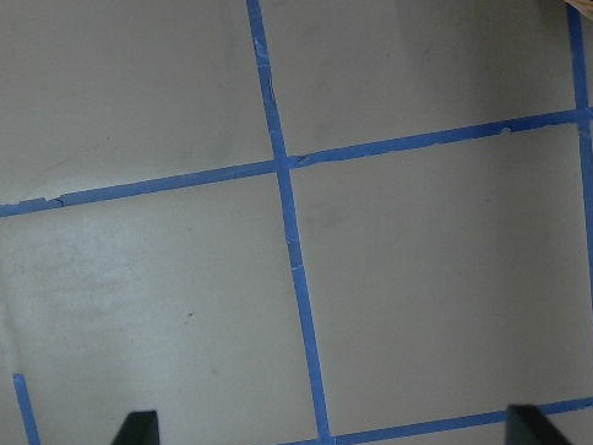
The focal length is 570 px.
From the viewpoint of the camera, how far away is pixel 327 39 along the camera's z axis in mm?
425

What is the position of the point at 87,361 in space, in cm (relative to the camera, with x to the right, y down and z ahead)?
(-17.3, 11.5, 46.9)

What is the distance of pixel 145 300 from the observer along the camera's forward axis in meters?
0.461

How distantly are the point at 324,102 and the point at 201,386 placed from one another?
0.831ft

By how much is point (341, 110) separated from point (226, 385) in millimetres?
243

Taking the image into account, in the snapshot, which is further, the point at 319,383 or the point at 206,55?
the point at 319,383

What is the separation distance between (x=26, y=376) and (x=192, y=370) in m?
0.139

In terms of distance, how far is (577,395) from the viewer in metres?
0.476

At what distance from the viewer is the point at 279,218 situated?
1.473ft

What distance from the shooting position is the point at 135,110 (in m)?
0.434

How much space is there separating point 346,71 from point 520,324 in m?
0.247

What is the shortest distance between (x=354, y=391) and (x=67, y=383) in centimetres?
23.9

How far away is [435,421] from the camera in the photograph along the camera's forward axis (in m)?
0.479

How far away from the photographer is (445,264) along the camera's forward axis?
456 millimetres

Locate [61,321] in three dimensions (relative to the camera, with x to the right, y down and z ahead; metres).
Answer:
(-0.192, 0.081, 0.463)

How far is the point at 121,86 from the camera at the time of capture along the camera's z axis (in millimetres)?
431

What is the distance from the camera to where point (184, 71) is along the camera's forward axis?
430mm

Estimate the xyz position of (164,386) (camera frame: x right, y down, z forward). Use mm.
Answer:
(-110, 137, 474)

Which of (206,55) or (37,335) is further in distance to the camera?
(37,335)

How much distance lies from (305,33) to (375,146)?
0.101 m
